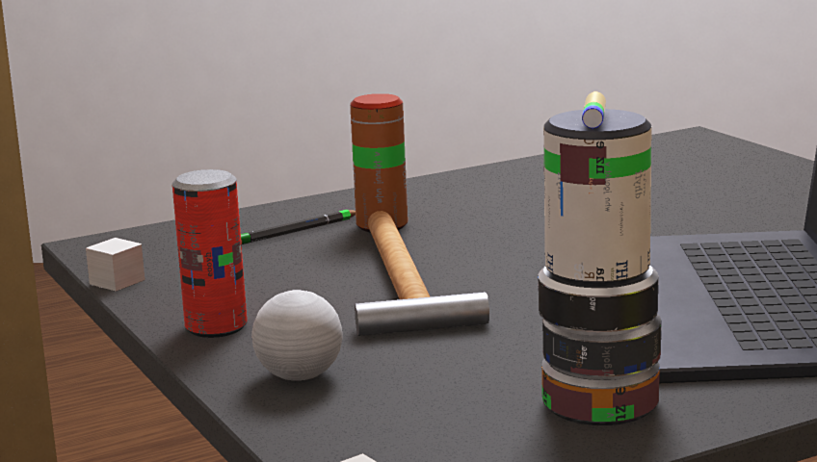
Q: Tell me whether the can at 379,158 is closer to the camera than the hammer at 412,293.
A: No
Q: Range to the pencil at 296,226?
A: Approximately 1.53 m.
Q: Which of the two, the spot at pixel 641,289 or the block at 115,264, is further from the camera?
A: Farther: the block at 115,264
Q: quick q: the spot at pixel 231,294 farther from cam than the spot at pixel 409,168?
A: No
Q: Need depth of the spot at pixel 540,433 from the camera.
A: Roughly 1.06 m.
